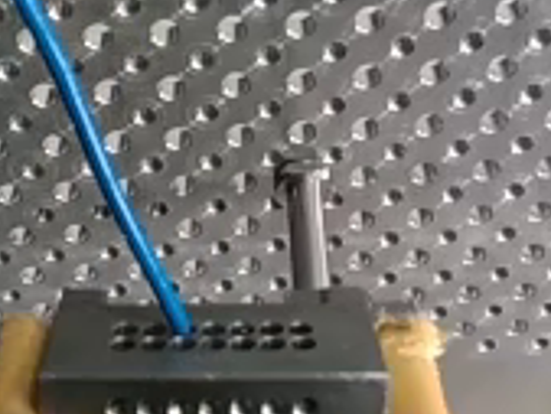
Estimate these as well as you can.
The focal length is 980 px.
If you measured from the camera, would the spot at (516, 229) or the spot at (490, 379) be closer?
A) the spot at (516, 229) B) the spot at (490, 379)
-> A) the spot at (516, 229)
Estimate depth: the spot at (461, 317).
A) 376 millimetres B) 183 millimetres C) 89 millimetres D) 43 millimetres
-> A) 376 millimetres
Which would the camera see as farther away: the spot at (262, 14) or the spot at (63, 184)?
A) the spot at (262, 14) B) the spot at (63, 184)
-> B) the spot at (63, 184)
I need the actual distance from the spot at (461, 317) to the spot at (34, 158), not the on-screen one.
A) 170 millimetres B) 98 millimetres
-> A) 170 millimetres
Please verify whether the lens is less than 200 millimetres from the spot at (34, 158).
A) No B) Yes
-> A) No
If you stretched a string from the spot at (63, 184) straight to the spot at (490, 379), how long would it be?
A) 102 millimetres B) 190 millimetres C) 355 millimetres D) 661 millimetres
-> B) 190 millimetres
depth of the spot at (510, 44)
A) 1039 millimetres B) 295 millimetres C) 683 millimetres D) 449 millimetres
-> B) 295 millimetres
